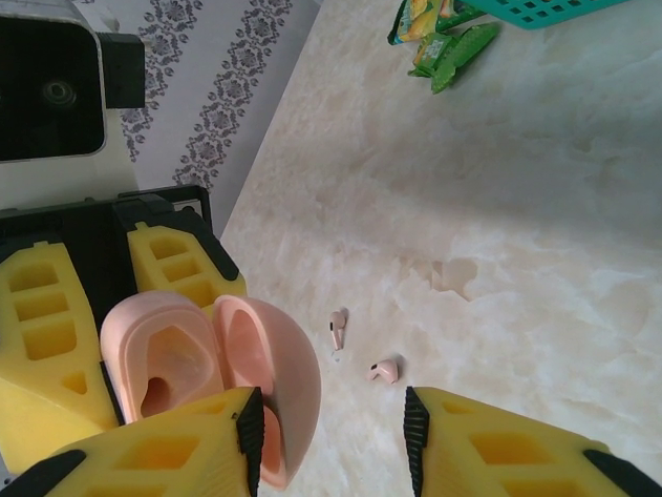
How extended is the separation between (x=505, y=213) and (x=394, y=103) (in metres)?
0.201

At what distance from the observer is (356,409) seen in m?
0.311

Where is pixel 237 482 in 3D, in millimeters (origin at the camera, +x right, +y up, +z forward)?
(-17, -42, 73)

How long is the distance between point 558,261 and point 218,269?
0.187 metres

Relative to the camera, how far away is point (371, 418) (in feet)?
0.969

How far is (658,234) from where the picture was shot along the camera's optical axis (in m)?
0.191

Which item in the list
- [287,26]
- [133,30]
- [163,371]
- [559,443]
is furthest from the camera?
[287,26]

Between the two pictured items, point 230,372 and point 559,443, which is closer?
point 559,443

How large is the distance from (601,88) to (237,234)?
52.5 cm

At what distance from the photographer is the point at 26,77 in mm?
112

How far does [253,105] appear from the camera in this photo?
755 mm

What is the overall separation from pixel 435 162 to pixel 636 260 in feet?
0.560

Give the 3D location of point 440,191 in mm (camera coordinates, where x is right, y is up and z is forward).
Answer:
(85, 44, 320)

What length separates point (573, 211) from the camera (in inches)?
8.96

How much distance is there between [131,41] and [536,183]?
0.746 ft

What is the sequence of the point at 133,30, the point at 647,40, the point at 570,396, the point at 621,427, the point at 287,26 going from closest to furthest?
the point at 621,427
the point at 570,396
the point at 647,40
the point at 133,30
the point at 287,26

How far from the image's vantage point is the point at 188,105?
2.313 ft

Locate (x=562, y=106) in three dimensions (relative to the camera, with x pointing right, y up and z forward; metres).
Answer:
(0.145, 0.089, 0.256)

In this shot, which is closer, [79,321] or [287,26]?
[79,321]

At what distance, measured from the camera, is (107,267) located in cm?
14.7

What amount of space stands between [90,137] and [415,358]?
0.232 meters

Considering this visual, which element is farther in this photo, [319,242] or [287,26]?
[287,26]

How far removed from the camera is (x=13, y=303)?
10.2 centimetres
